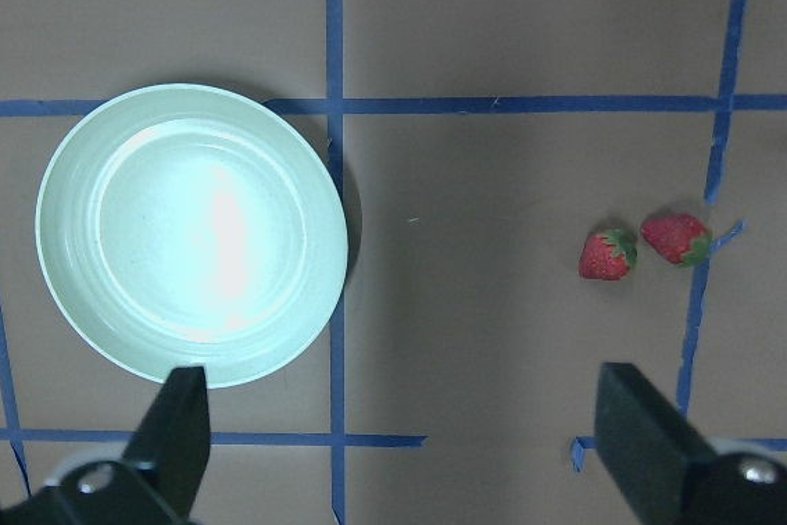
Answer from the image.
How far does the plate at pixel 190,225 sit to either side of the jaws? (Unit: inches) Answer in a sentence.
To line the gripper up with the plate at pixel 190,225, it needs to move 4.9 inches left.
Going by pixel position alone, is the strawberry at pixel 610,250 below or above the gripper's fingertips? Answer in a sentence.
The strawberry at pixel 610,250 appears above the gripper's fingertips in the picture.
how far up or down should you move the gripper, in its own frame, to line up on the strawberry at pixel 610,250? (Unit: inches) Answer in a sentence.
In the gripper's own frame, the vertical correction needed to align with the strawberry at pixel 610,250 is 1.0 inches down.
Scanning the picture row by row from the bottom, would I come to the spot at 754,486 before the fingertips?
Yes.
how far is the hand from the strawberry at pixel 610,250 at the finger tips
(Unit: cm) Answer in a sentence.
From the fingertips, the distance to the strawberry at pixel 610,250 comes to 27.4 centimetres.
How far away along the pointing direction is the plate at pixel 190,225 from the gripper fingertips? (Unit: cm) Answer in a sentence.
Projected onto the approach axis, the distance from the fingertips to the plate at pixel 190,225 comes to 26.2 centimetres.
